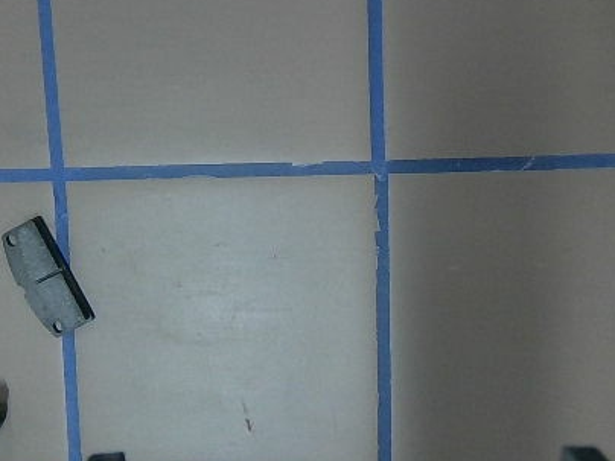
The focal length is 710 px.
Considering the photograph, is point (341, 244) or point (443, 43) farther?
point (341, 244)

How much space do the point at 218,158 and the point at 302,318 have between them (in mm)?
134

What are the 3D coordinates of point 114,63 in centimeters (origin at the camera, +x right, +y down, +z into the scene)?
(-13.8, -12.0, 50.4)

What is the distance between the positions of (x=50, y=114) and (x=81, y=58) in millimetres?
48

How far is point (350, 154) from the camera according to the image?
1.663 feet

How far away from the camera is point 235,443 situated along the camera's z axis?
0.555 metres

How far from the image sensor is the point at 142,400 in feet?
1.817

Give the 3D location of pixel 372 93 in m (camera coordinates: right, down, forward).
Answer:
(0.045, -0.096, 0.497)

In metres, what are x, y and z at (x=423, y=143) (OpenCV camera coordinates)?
(0.082, -0.061, 0.502)

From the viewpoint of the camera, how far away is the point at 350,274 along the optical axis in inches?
20.58

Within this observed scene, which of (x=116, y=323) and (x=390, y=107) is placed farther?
(x=116, y=323)

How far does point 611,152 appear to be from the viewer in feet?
1.626

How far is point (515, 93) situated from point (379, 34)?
0.334 ft

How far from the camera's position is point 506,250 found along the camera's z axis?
514 millimetres

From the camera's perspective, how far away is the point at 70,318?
1.748ft

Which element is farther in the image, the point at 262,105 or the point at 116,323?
the point at 116,323

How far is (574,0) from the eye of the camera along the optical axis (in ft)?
1.559

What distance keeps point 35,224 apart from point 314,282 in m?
0.210

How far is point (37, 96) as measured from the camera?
0.513m

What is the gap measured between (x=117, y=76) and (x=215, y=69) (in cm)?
7.1

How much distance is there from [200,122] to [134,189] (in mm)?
70
